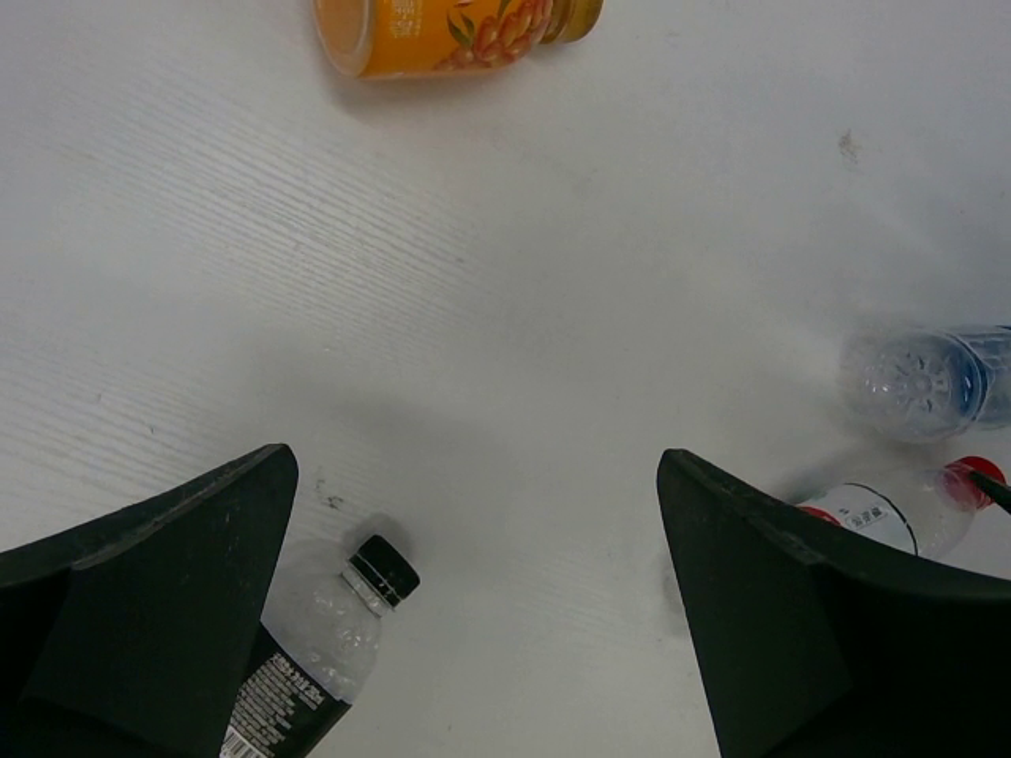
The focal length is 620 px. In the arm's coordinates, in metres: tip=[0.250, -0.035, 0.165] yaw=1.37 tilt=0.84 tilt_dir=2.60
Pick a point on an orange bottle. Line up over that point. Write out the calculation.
Orange bottle: at (373, 38)
Going straight down, the gripper lands at: (374, 392)
Gap right in the picture ≈ -0.008 m
Gap up in the picture ≈ 0.132 m
Picture right, in the arm's axes = (cos(yaw), sin(yaw)) = (cos(1.37), sin(1.37)) = (0.199, 0.980)
Picture up, in the arm's axes = (-sin(yaw), cos(yaw)) = (-0.980, 0.199)
Move = gap right * picture right + gap up * picture up = -0.008 * (0.199, 0.980) + 0.132 * (-0.980, 0.199) = (-0.131, 0.018) m
Target = tip + move = (0.250, -0.035) + (-0.131, 0.018) = (0.119, -0.017) m
Distance to move = sqrt((-0.131)^2 + 0.018^2) = 0.132 m
Already lined up (within 0.02 m)? 0.132 >= 0.02, so no
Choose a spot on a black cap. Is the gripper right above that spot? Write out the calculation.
Black cap: at (387, 572)
Going straight down, the gripper lands at: (374, 392)
Gap right in the picture ≈ 0.001 m
Gap up in the picture ≈ -0.079 m
Picture right, in the arm's axes = (cos(yaw), sin(yaw)) = (cos(1.37), sin(1.37)) = (0.199, 0.980)
Picture up, in the arm's axes = (-sin(yaw), cos(yaw)) = (-0.980, 0.199)
Move = gap right * picture right + gap up * picture up = 0.001 * (0.199, 0.980) + (-0.079) * (-0.980, 0.199) = (0.078, -0.015) m
Target = tip + move = (0.250, -0.035) + (0.078, -0.015) = (0.328, -0.050) m
Distance to move = sqrt(0.078^2 + (-0.015)^2) = 0.079 m
Lined up (within 0.02 m)? 0.079 >= 0.02, so no
